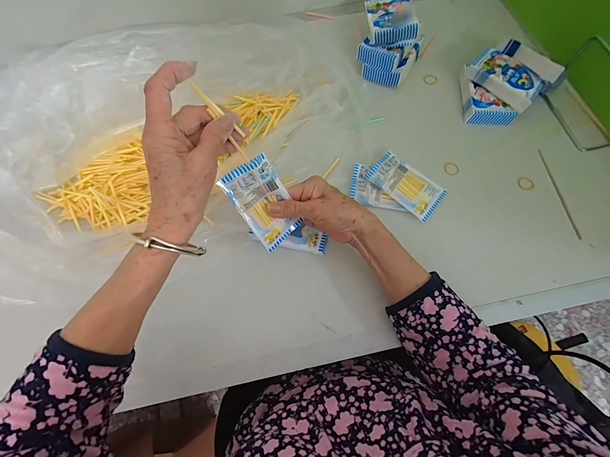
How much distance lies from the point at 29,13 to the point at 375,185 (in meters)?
0.617

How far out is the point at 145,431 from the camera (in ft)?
1.799

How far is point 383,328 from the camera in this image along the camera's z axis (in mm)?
365

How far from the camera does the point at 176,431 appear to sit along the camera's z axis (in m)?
0.730

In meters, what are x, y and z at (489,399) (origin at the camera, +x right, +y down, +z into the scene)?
(0.168, 0.156, 0.266)

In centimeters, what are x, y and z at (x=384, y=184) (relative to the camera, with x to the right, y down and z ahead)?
(11.3, -6.4, 41.7)

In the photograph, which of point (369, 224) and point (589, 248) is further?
point (589, 248)

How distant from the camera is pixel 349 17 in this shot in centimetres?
54.7

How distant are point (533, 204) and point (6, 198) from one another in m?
0.666

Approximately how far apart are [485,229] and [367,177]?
21.8 cm

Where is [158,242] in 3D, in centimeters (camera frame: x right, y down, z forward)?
(-12.1, 1.2, 24.0)

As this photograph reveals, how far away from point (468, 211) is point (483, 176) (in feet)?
0.198

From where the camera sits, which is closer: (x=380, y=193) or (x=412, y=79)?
(x=380, y=193)

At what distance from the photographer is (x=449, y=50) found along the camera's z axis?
0.532 m

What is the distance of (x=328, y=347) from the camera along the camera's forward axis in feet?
1.158

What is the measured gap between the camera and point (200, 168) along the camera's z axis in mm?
247

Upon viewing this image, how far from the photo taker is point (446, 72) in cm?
50.3

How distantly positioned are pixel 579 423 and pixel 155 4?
85.5 cm

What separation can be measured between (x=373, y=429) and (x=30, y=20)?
76.6 centimetres

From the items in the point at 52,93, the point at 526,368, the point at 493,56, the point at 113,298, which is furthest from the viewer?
the point at 493,56

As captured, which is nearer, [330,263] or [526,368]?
[526,368]

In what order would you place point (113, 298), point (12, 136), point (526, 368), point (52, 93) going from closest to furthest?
point (113, 298) < point (526, 368) < point (12, 136) < point (52, 93)

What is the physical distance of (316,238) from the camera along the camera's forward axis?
40.4 cm
